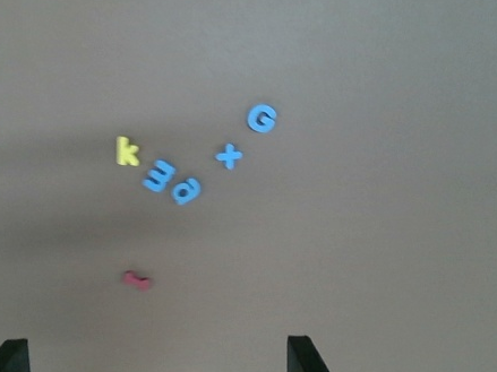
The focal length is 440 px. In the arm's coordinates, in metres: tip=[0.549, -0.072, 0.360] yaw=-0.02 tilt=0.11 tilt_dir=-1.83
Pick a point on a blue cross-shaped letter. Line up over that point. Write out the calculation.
Blue cross-shaped letter: pixel (228, 156)
Where the gripper would land: (182, 169)
Gap right in the image ≈ 0.053 m
Gap up in the image ≈ 0.016 m
Image right, in the arm's axes = (cos(yaw), sin(yaw)) = (cos(-0.02), sin(-0.02)) = (1.000, -0.020)
Image up, in the arm's axes = (-sin(yaw), cos(yaw)) = (0.020, 1.000)
Move = gap right × image right + gap up × image up = 0.053 × (1.000, -0.020) + 0.016 × (0.020, 1.000) = (0.053, 0.015) m
Goal = tip + move = (0.549, -0.072) + (0.053, 0.015) = (0.602, -0.057) m
Length of the move = √(0.053² + 0.015²) = 0.055 m
Already lined up (within 0.02 m)? 0.055 ≥ 0.02, so no
